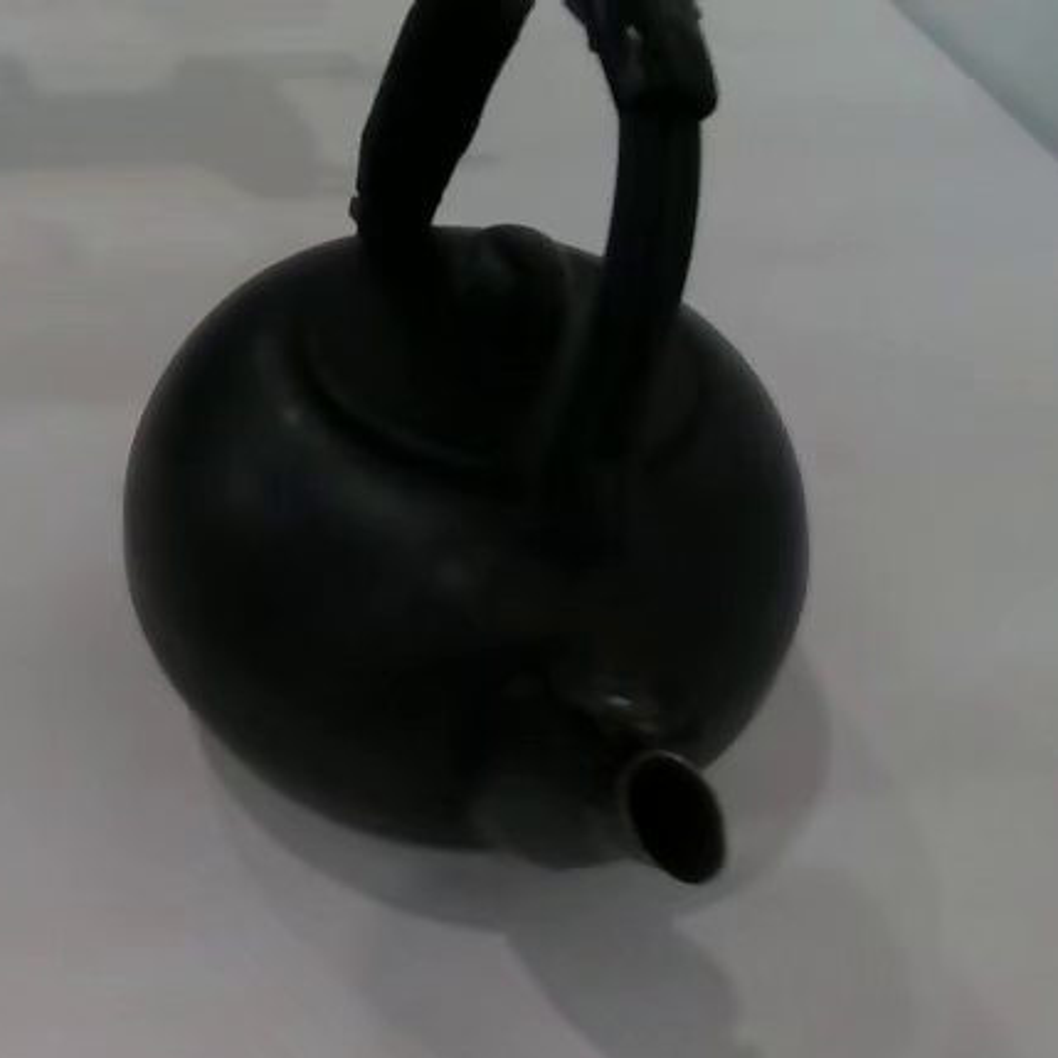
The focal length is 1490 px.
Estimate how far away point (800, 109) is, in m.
0.524
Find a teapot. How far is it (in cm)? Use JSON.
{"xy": [452, 541], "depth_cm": 23.2}
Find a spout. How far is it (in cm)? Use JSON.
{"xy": [664, 810], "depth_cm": 19.8}
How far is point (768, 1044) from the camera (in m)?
0.268
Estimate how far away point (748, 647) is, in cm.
25.5
